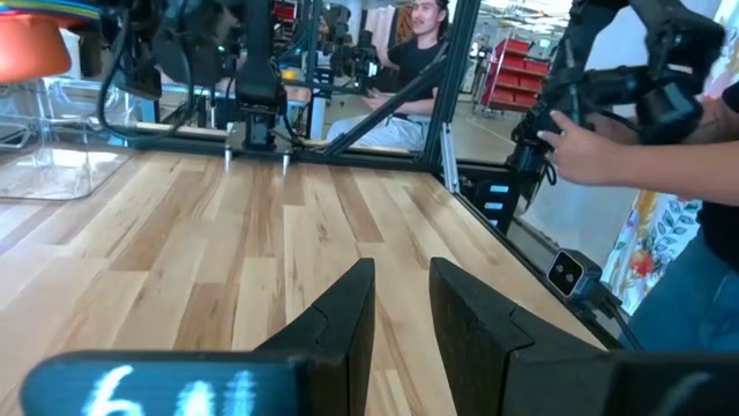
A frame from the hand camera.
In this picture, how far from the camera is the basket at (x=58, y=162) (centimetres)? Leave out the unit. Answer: 55.5
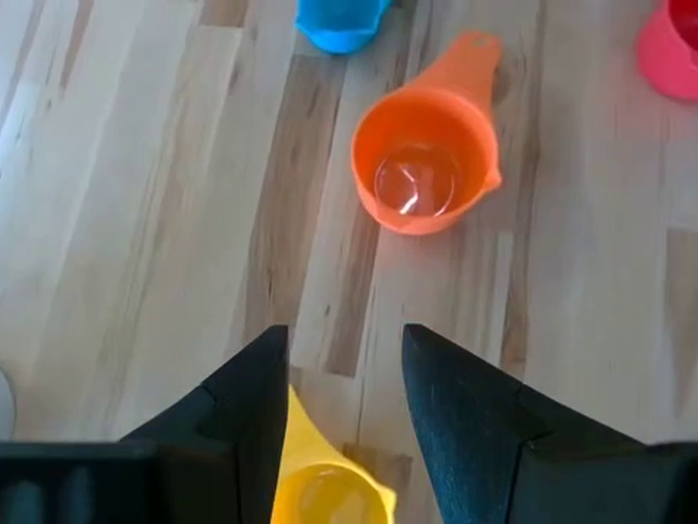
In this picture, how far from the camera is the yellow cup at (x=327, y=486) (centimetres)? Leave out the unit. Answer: 28.1
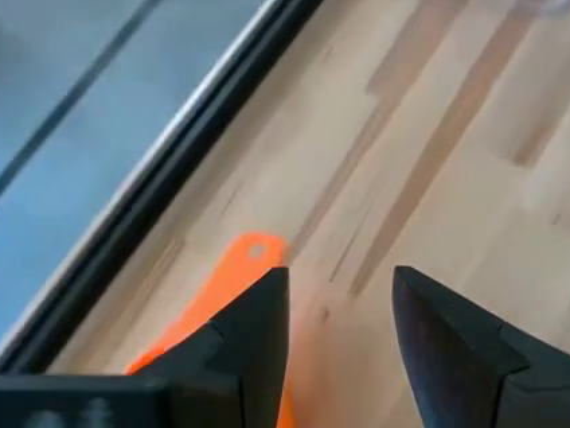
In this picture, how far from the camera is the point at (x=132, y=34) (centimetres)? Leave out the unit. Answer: 176.5
